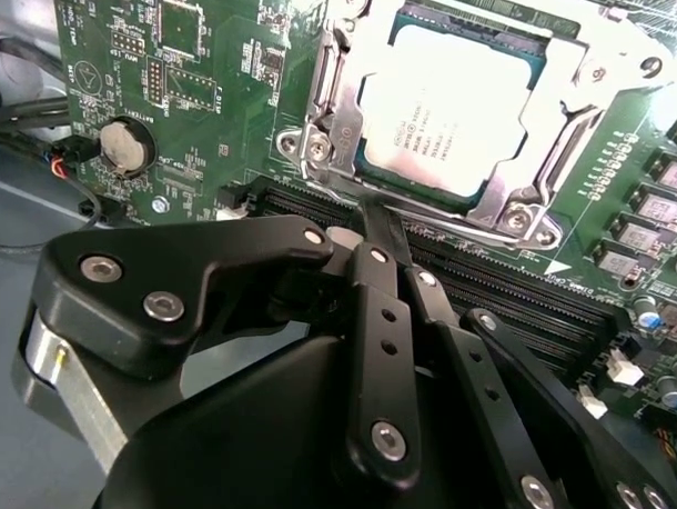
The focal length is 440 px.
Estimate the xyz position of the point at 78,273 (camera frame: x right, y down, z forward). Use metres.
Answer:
(-0.041, 0.003, 0.070)

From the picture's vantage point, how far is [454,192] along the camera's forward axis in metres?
0.142

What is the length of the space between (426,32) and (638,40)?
5.4 cm

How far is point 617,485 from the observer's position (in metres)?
0.077

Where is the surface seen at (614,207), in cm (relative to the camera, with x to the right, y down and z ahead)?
(8.6, -1.5, 13.5)

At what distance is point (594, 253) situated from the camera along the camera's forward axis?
0.471 ft

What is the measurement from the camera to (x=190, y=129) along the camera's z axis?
0.550 ft

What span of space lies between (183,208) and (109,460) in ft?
0.457

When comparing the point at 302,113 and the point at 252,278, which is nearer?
the point at 252,278

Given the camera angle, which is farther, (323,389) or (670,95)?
(670,95)

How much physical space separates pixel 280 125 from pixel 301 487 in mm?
124

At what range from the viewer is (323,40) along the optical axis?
131 mm

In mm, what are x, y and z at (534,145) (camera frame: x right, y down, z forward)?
(58, -32, 128)

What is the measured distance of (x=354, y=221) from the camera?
15.1cm

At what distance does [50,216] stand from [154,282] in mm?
158

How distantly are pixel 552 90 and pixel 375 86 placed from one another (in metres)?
0.049

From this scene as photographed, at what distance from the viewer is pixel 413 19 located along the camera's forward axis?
4.71 inches

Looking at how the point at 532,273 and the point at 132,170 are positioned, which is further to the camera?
the point at 132,170

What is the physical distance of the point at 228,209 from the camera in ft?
0.533

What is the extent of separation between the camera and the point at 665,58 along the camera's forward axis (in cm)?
11.2

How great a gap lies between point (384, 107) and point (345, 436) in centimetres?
10.1

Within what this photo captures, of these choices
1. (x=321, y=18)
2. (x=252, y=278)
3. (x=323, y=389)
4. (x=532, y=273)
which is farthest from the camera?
(x=532, y=273)

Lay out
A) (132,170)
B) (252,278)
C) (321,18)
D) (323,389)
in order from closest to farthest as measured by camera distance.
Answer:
(323,389) < (252,278) < (321,18) < (132,170)
